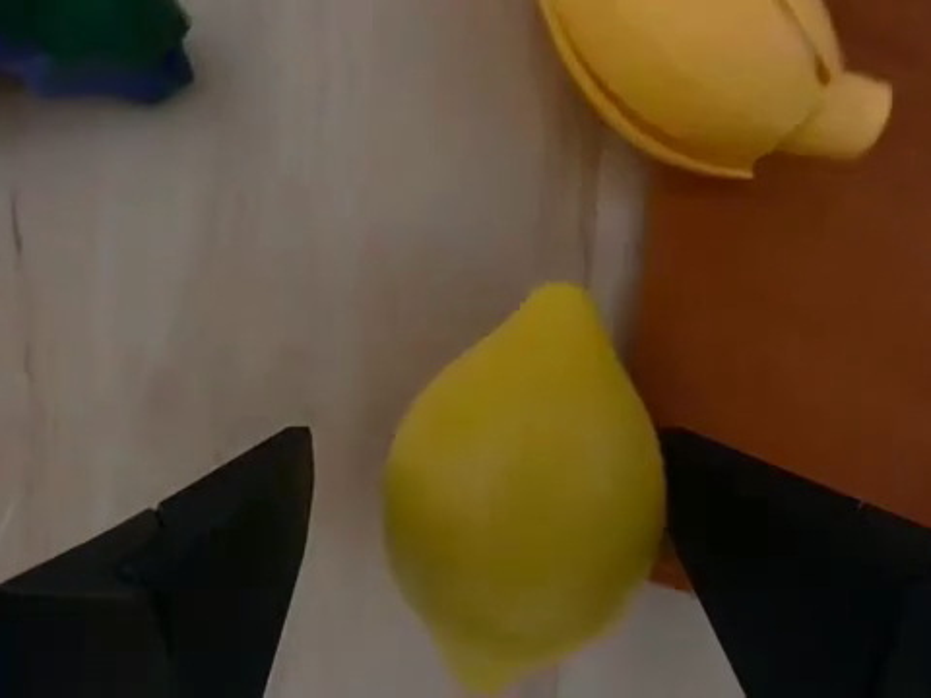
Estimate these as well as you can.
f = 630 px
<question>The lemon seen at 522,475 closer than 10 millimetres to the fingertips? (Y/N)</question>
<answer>N.</answer>
